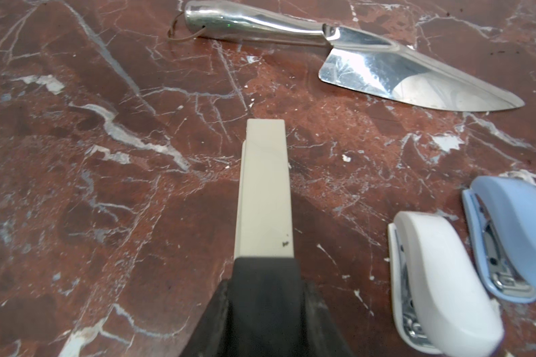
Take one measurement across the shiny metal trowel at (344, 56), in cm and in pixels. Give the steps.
Actual span ≈ 29.6 cm
Edges: (183, 12), (522, 105)
Apparent span = sqrt((522 - 183)^2 + (105 - 12)^2) = 352 px
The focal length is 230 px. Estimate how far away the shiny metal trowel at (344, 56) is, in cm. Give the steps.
Depth = focal length * actual span / apparent span = 230 * 29.6 / 352 = 19.3 cm
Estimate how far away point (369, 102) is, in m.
0.189
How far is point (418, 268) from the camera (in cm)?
10.7
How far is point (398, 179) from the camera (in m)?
0.158
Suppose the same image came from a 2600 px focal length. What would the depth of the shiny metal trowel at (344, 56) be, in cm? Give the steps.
Depth = focal length * actual span / apparent span = 2600 * 29.6 / 352 = 218.6 cm
